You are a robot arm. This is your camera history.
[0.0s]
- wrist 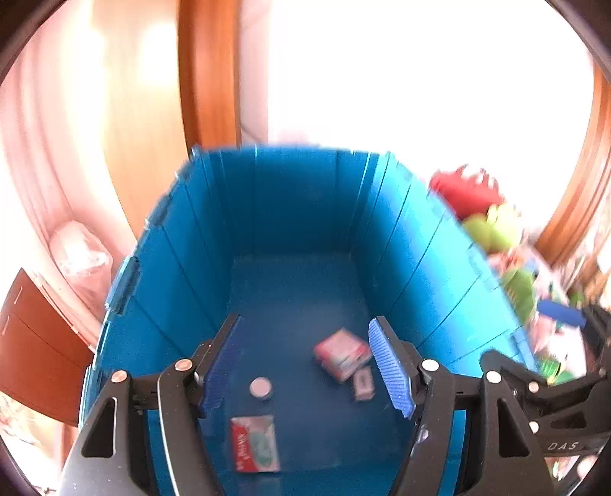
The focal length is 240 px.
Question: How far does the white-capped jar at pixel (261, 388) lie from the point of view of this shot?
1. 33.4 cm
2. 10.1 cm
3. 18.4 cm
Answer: 1

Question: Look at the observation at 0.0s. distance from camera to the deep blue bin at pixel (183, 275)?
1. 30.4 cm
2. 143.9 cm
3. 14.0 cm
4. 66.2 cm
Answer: 1

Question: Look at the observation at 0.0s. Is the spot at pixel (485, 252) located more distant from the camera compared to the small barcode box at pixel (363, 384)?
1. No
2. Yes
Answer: 2

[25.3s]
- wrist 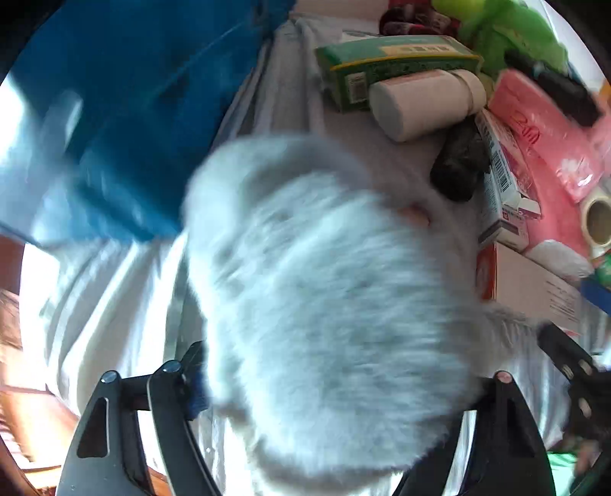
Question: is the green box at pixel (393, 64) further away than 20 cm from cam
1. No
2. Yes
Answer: 1

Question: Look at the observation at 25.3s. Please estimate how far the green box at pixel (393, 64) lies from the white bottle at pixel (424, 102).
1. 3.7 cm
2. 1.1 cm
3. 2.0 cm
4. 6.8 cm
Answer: 1

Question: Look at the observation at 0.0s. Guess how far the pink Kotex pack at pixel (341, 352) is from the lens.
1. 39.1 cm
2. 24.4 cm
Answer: 1

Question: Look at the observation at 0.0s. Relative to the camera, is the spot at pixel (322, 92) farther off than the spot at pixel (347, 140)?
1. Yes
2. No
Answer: 2

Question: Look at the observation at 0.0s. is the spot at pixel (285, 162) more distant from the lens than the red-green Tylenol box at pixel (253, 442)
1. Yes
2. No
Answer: 1

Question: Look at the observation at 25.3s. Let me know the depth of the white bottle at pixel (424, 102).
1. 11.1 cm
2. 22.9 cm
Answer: 1

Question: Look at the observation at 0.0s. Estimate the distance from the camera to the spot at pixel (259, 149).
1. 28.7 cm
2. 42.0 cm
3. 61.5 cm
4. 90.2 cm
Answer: 2

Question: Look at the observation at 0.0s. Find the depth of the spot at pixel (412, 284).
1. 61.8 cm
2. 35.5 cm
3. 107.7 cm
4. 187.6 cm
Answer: 2

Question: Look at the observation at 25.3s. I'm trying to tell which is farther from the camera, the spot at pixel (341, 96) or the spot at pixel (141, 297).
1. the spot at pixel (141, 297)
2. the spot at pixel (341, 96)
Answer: 2

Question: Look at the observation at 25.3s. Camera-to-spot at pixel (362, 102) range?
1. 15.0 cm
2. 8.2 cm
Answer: 1

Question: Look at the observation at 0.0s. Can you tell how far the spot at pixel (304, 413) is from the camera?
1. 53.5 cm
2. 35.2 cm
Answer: 2

